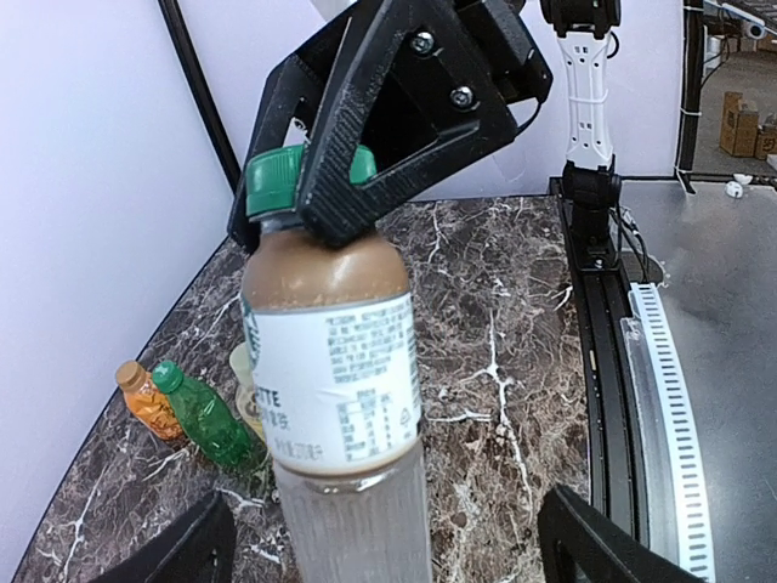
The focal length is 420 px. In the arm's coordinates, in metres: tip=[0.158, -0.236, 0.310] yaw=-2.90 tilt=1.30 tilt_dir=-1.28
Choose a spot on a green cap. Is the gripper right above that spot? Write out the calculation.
Green cap: at (273, 170)
Where the gripper would land: (411, 552)
Error right in the image ≈ -0.017 m
Error up in the image ≈ 0.065 m
Image right, in the arm's axes = (cos(yaw), sin(yaw)) = (cos(-2.90), sin(-2.90)) = (-0.971, -0.239)
Image up, in the arm's axes = (-sin(yaw), cos(yaw)) = (0.239, -0.971)
Move = error right × image right + error up × image up = -0.017 × (-0.971, -0.239) + 0.065 × (0.239, -0.971) = (0.032, -0.059) m
New position = tip + move = (0.158, -0.236) + (0.032, -0.059) = (0.190, -0.295) m
Distance to move = √(0.032² + (-0.059)²) = 0.067 m
Lined up (within 0.02 m)? 0.067 ≥ 0.02, so no
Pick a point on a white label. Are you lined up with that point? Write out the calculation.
White label: at (335, 371)
Where the gripper would land: (411, 552)
Error right in the image ≈ -0.009 m
Error up in the image ≈ 0.031 m
Image right, in the arm's axes = (cos(yaw), sin(yaw)) = (cos(-2.90), sin(-2.90)) = (-0.971, -0.239)
Image up, in the arm's axes = (-sin(yaw), cos(yaw)) = (0.239, -0.971)
Move = error right × image right + error up × image up = -0.009 × (-0.971, -0.239) + 0.031 × (0.239, -0.971) = (0.016, -0.028) m
New position = tip + move = (0.158, -0.236) + (0.016, -0.028) = (0.174, -0.264) m
Distance to move = √(0.016² + (-0.028)²) = 0.032 m
Lined up (within 0.02 m)? 0.032 ≥ 0.02, so no
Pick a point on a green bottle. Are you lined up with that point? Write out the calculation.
Green bottle: at (209, 424)
Where the gripper would land: (411, 552)
Error right in the image ≈ -0.235 m
Error up in the image ≈ 0.186 m
Image right, in the arm's axes = (cos(yaw), sin(yaw)) = (cos(-2.90), sin(-2.90)) = (-0.971, -0.239)
Image up, in the arm's axes = (-sin(yaw), cos(yaw)) = (0.239, -0.971)
Move = error right × image right + error up × image up = -0.235 × (-0.971, -0.239) + 0.186 × (0.239, -0.971) = (0.273, -0.124) m
New position = tip + move = (0.158, -0.236) + (0.273, -0.124) = (0.431, -0.360) m
Distance to move = √(0.273² + (-0.124)²) = 0.300 m
Lined up (within 0.02 m)? 0.300 ≥ 0.02, so no
